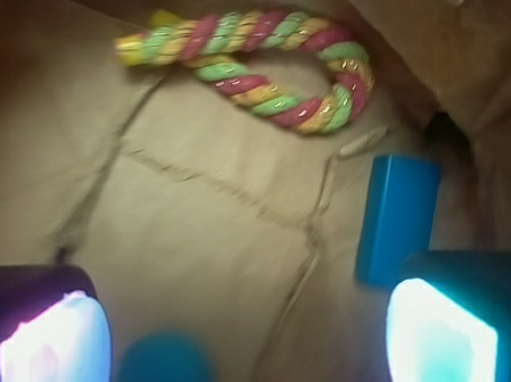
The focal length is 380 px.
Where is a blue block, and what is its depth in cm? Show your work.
Location: (403, 183)
Edges: (386, 287), (409, 158)
Apparent size = sqrt((409 - 386)^2 + (287 - 158)^2) = 131 px
Real size ≈ 6.3 cm
Distance from the camera = focal length * real size / apparent size = 380 * 6.3 / 131 = 18.3 cm
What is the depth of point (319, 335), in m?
0.181
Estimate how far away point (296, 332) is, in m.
0.180
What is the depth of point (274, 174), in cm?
18.9
